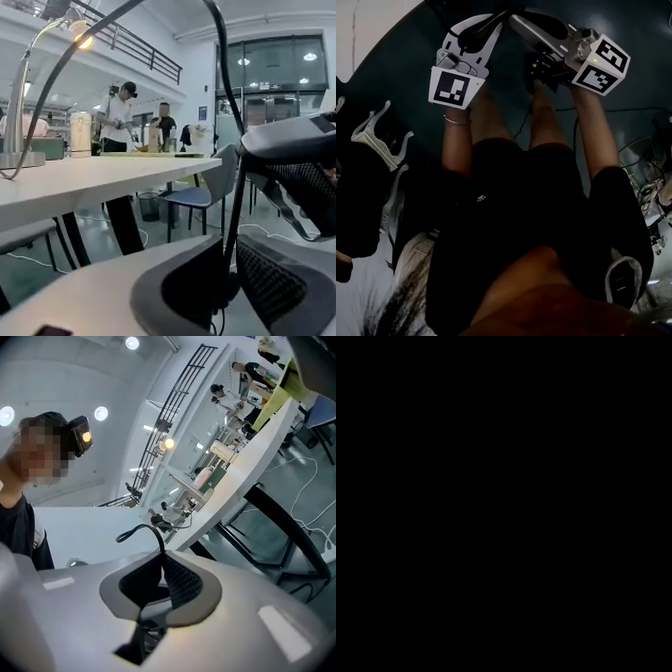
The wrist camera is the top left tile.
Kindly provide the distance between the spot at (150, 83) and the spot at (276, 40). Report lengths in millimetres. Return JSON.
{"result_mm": 4040}

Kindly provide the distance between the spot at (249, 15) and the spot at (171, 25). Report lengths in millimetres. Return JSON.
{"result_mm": 2513}

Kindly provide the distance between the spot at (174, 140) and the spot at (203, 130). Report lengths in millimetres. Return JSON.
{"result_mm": 2837}

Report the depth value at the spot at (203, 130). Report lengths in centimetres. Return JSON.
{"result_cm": 461.8}

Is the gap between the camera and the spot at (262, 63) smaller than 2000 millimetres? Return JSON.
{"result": false}

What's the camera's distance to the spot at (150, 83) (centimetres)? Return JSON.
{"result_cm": 405.6}

